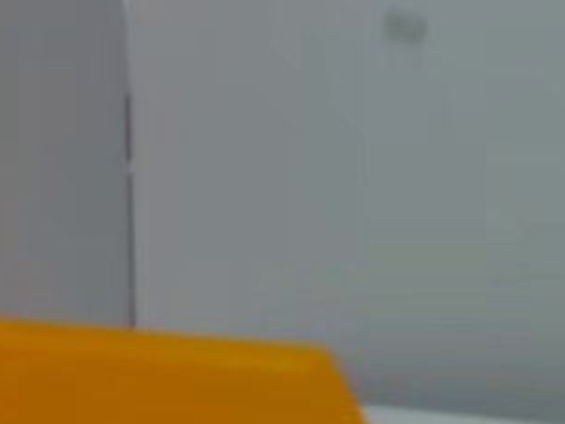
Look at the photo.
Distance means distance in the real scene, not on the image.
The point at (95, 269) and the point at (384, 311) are 20.8cm apart.
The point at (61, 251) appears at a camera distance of 73.8cm.
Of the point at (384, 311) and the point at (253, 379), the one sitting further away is the point at (384, 311).
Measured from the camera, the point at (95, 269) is 78.5cm away.
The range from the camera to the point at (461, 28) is 77.3cm.
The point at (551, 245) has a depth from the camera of 78.1cm.
